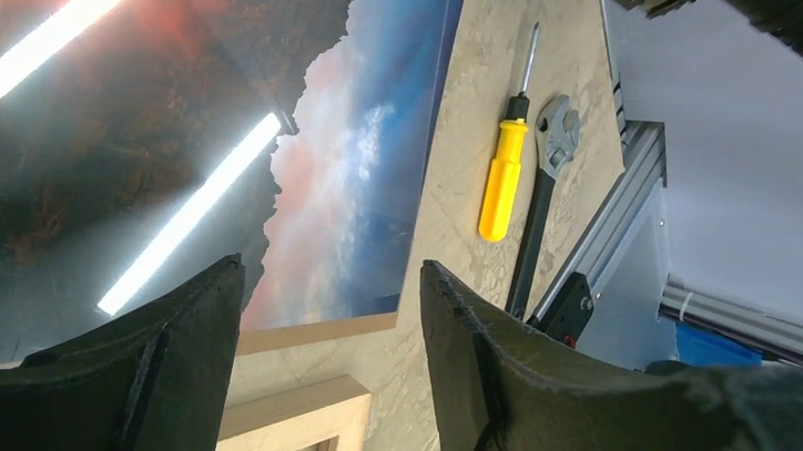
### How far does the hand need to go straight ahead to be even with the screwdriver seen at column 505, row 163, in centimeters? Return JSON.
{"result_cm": 14}

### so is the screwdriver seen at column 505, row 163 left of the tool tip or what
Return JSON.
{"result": false}

